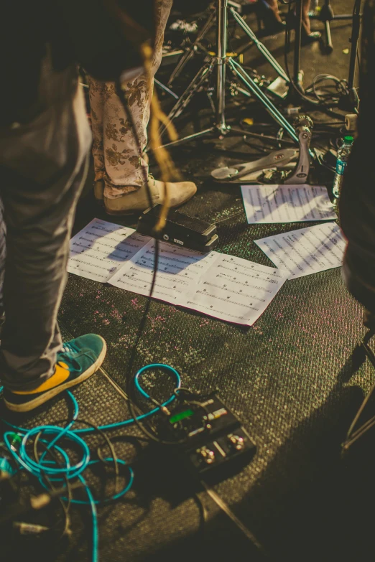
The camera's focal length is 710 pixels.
Which of the two, the surface at (161, 478) or the tan leather boot at (156, 197), is further from the camera?
=> tan leather boot at (156, 197)
Distance from the plastic water bottle at (341, 164) to the sheet music on floor at (174, 273), in metres? Number only.
=> 0.64
What distance separates the surface at (161, 478) from the teal sneaker at (64, 373), in metres? Number only.
=> 0.34
